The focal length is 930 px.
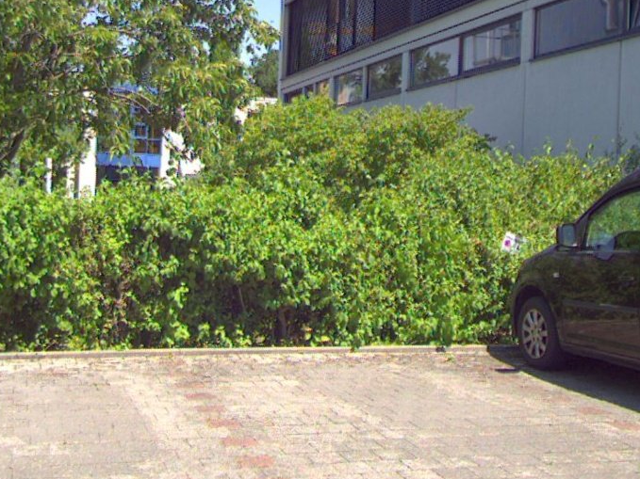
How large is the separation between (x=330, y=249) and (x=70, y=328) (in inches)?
97.8

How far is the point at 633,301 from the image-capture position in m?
6.87

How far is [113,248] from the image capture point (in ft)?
27.0

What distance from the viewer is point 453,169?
12.3 metres

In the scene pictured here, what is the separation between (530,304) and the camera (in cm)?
833

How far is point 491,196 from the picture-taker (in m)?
11.6

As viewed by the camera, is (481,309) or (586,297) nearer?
(586,297)

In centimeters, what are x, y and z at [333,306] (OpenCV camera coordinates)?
(11, 60, 889)

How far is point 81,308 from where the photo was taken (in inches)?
325

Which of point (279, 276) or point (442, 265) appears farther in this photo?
point (442, 265)

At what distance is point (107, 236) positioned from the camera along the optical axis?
8.20 meters

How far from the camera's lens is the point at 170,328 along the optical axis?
8.30m

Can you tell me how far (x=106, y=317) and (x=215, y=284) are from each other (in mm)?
1053

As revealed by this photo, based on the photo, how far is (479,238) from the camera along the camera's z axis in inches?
377

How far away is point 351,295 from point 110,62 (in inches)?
154

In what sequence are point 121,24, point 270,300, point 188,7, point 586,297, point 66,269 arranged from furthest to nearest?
point 188,7
point 121,24
point 270,300
point 66,269
point 586,297

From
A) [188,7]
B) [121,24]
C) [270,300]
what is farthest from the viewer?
[188,7]

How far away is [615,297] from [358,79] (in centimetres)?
1931

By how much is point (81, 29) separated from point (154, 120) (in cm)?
132

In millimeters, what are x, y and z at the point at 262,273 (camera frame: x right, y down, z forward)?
(-544, 298, 8561)

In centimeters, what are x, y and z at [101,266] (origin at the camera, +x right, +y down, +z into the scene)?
(-197, 23, 823)

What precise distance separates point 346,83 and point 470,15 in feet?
30.6

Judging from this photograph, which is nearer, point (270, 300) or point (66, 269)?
point (66, 269)
